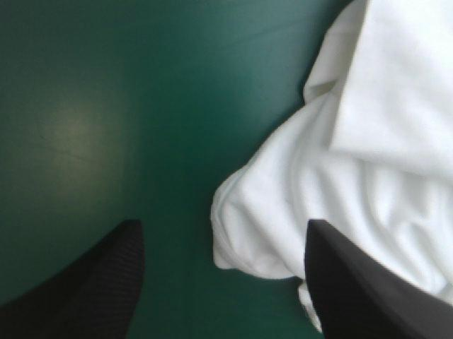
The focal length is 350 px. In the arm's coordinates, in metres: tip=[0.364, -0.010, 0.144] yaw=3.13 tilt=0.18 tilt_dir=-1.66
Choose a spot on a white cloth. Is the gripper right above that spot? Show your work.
White cloth: at (361, 160)
Going straight down, the gripper lands at: (224, 194)
Offset right in the image ≈ 0.068 m
Offset up in the image ≈ 0.015 m
Image right, in the arm's axes = (cos(yaw), sin(yaw)) = (cos(3.13), sin(3.13)) = (-1.000, 0.012)
Image up, in the arm's axes = (-sin(yaw), cos(yaw)) = (-0.012, -1.000)
Move = offset right · image right + offset up · image up = 0.068 · (-1.000, 0.012) + 0.015 · (-0.012, -1.000) = (-0.068, -0.014) m
New position = tip + move = (0.364, -0.010) + (-0.068, -0.014) = (0.296, -0.024) m
Distance to move = √((-0.068)² + (-0.014)²) = 0.069 m
Lined up (within 0.02 m)? 0.069 ≥ 0.02, so no
